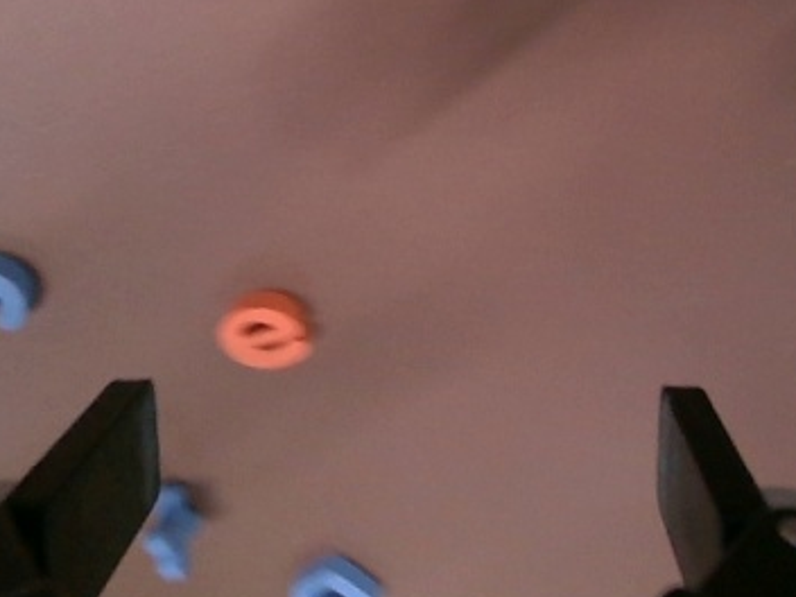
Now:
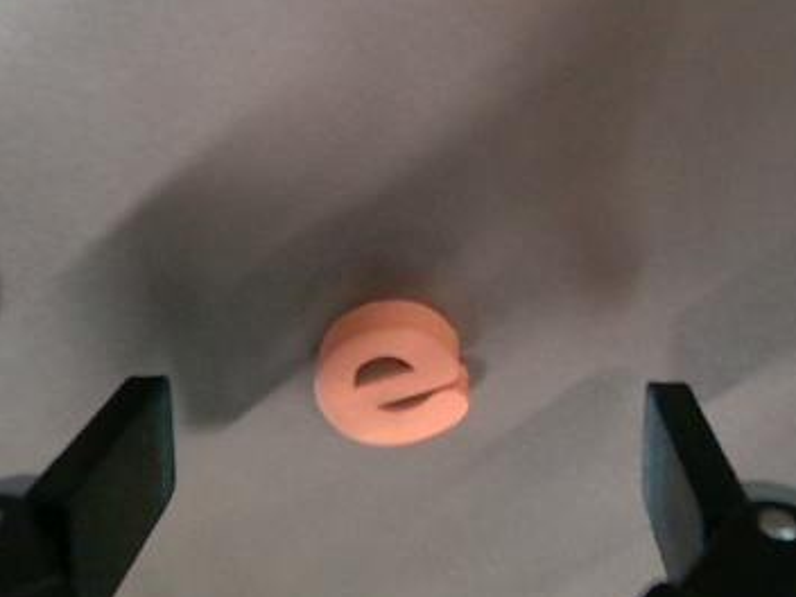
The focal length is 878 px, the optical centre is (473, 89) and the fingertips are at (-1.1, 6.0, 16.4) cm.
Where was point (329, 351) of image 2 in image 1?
[227, 316]
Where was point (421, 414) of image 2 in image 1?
[281, 353]
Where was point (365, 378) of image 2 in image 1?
[248, 333]
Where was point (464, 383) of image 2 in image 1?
[308, 337]
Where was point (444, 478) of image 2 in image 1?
[301, 386]
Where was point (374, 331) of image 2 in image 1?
[253, 309]
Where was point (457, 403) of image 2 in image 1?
[303, 347]
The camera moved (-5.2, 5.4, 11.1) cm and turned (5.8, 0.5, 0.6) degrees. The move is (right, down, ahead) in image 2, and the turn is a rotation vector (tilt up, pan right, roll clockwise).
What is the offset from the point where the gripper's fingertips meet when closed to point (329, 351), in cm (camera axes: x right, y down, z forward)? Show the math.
Match in image 1: (227, 316)
Lens distortion: small
With the camera's turn undone = (227, 316) rotated by (-5.8, -0.5, -0.6) degrees = (214, 417)
Disparity in x = 214 - 329 = -115 px
Pixels from centre = 214 - 473 = -259 px
Depth = (focal length × move right - pixels from centre × move ahead) / disparity = (878 × (-5.2) - (-259) × 11.1) / (-115) = (-4565.6 - (-2874.9)) / (-115) = -1690.7 / (-115) = 14.7 cm
Right of the camera = (x - centre x) × depth / focal length = (329 - 473) × 14.7 / 878 = -2.4 cm
Down from the camera = (y - centre y) × depth / focal length = (351 - 89) × 14.7 / 878 = 4.4 cm
From the fingertips = (right, down, depth) - fingertips = (-2.4, 4.4, 14.7) - (-1.1, 6.0, 16.4) = (-1.3, -1.6, -1.7) cm
Would closing now pinch that exact spot? maybe
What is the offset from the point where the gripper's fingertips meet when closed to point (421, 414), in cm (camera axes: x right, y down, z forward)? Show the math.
Match in image 1: (281, 353)
Lens distortion: small
With the camera's turn undone = (281, 353) rotated by (-5.8, -0.5, -0.6) degrees = (269, 456)
Disparity in x = 269 - 421 = -152 px
Pixels from centre = 269 - 473 = -204 px
Depth = (focal length × move right - pixels from centre × move ahead) / disparity = (878 × (-5.2) - (-204) × 11.1) / (-152) = (-4565.6 - (-2264.4)) / (-152) = -2301.2 / (-152) = 15.1 cm
Right of the camera = (x - centre x) × depth / focal length = (421 - 473) × 15.1 / 878 = -0.9 cm
Down from the camera = (y - centre y) × depth / focal length = (414 - 89) × 15.1 / 878 = 5.6 cm
From the fingertips = (right, down, depth) - fingertips = (-0.9, 5.6, 15.1) - (-1.1, 6.0, 16.4) = (0.2, -0.4, -1.3) cm
Would closing now pinch that exact spot? yes
